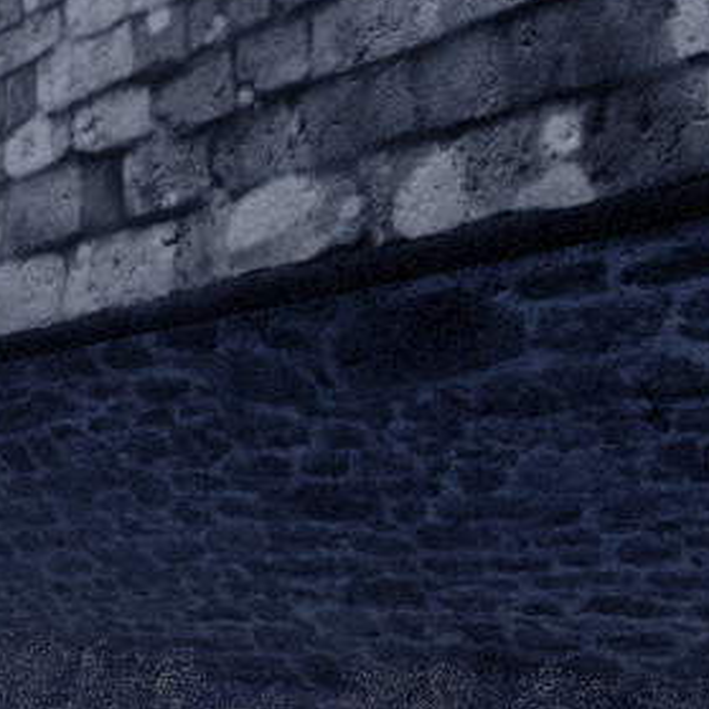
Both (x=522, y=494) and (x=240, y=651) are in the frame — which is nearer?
(x=522, y=494)

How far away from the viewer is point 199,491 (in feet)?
13.0

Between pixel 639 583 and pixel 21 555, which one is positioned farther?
pixel 21 555

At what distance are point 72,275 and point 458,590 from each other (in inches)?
89.0

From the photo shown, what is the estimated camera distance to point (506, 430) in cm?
316

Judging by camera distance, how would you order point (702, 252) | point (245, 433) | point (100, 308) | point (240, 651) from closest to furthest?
point (702, 252) → point (100, 308) → point (245, 433) → point (240, 651)

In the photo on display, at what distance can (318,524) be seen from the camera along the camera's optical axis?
12.6 feet

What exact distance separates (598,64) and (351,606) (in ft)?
9.38

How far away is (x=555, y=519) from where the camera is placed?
338 centimetres

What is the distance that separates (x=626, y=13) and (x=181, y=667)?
4502mm

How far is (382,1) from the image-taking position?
109 inches

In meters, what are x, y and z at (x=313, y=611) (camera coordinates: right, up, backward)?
(-0.23, -1.40, -4.31)

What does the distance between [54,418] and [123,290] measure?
1203mm

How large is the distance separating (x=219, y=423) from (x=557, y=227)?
1817 mm

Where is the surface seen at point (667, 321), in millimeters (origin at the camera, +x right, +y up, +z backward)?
(988, 94, -2700)

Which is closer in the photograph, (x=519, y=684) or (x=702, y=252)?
(x=702, y=252)

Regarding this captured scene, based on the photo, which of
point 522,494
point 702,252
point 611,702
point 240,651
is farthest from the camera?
point 240,651

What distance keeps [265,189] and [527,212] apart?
0.94 meters

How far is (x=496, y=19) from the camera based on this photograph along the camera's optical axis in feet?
8.45

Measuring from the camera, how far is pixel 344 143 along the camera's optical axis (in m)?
2.74

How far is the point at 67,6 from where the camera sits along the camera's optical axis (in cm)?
354

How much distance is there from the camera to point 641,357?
281cm

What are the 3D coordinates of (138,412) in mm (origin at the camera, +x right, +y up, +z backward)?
(-1023, -284, -3736)
